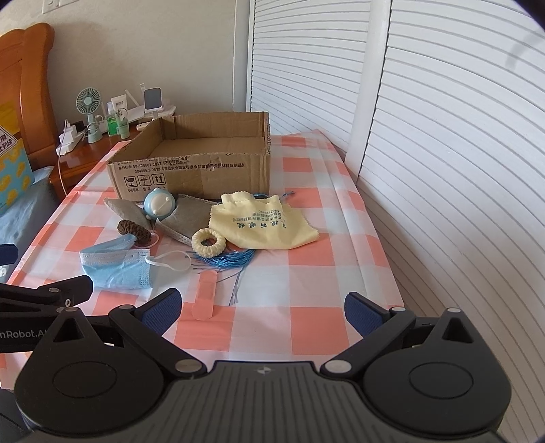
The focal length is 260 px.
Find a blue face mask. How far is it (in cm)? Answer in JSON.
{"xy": [116, 266], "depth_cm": 23.7}
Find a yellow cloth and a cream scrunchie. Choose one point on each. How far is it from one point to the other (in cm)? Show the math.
Yellow cloth: pixel (262, 222), depth ≈ 32.0 cm
Cream scrunchie: pixel (208, 242), depth ≈ 31.4 cm
Gap in the image plane ≈ 7.2 cm
Depth gap = 32.0 − 31.4 = 0.6 cm
Straight-line distance = √(gap in the image plane² + depth gap²) = √(7.2² + 0.6²) = 7.2 cm
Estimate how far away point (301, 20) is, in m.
0.53
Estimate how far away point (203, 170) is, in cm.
33.7
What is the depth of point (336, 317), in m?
0.24
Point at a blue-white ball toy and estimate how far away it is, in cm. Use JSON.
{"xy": [159, 201], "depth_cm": 31.5}
